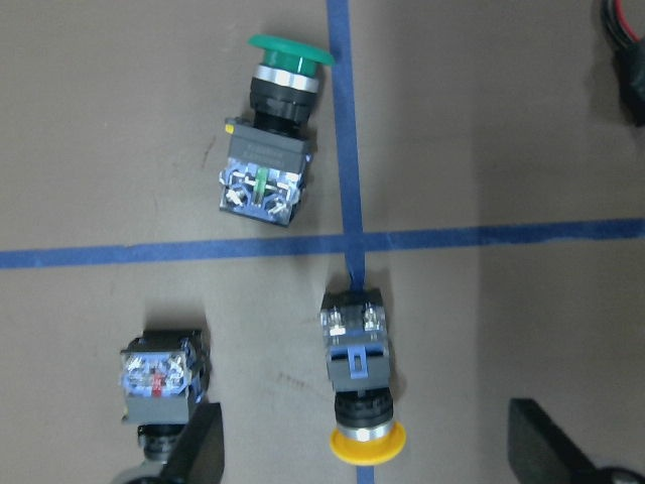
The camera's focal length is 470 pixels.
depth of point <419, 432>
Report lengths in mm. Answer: Close to 231 mm.
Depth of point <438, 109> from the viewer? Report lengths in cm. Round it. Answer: The camera is 20 cm from point <438, 109>.
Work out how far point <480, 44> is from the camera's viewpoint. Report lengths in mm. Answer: 195 mm, roughly.
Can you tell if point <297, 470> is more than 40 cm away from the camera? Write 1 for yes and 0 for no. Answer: 0
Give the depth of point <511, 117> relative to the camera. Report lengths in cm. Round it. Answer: Roughly 20 cm.
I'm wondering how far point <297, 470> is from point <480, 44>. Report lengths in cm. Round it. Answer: Roughly 22 cm.
